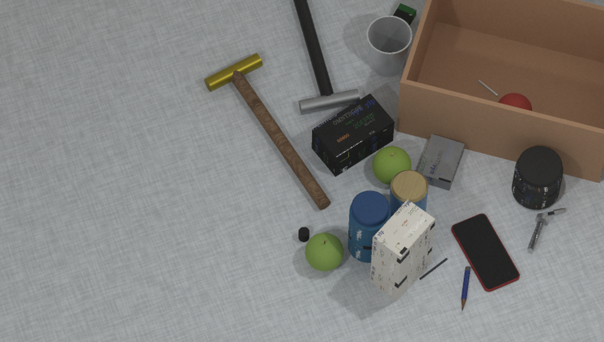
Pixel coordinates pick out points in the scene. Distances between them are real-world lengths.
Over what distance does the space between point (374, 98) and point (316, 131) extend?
125mm

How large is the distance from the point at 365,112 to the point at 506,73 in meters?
0.300

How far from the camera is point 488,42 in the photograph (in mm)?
4210

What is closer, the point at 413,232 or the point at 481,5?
the point at 413,232

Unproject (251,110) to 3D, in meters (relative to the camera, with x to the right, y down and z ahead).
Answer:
(-0.094, -0.112, 4.140)

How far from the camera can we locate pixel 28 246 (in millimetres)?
3999

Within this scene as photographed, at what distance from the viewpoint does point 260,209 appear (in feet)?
13.245

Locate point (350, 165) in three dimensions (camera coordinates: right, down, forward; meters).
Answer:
(0.087, -0.010, 4.072)

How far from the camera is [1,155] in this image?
4091mm

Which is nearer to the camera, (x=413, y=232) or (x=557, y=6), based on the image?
(x=413, y=232)

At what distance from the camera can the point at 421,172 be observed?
4041 millimetres

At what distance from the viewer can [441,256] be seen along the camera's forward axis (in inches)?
157.17

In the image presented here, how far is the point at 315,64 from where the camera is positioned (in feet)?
13.652

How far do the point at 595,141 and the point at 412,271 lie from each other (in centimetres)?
39.4

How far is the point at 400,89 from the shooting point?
3990 millimetres

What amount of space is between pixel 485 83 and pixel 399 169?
27.7 cm
